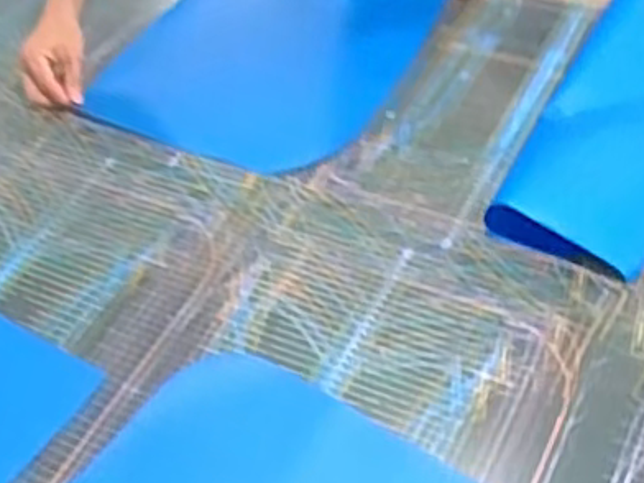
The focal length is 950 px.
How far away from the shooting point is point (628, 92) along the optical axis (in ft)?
3.922

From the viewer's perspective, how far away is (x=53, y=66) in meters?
1.270

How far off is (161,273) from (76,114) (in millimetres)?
341

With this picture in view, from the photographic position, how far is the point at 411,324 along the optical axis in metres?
0.965

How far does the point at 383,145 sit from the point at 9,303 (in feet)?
1.556

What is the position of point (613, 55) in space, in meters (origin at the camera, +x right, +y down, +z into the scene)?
(0.381, -0.242, 1.245)

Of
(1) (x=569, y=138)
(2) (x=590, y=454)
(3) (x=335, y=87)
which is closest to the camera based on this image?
(2) (x=590, y=454)

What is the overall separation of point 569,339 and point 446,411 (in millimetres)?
150

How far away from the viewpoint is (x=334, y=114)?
126.9 centimetres

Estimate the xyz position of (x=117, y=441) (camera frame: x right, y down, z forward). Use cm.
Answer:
(-19.6, 19.1, 89.8)

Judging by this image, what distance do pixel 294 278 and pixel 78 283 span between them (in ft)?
0.793

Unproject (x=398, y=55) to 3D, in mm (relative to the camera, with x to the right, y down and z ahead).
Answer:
(106, -257, 1326)

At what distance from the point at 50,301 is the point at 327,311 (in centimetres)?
30.6

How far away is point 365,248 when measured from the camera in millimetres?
1047

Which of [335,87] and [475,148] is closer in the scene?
[475,148]

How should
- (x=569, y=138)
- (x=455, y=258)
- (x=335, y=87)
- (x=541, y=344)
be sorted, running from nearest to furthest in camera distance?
(x=541, y=344)
(x=455, y=258)
(x=569, y=138)
(x=335, y=87)

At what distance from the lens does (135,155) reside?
1203mm

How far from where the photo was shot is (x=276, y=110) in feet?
4.206

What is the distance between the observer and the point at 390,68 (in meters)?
1.316

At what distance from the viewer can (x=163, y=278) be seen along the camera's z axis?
3.431ft

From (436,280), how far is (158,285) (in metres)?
0.303

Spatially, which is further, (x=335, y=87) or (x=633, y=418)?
(x=335, y=87)

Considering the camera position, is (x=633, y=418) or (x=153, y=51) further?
(x=153, y=51)
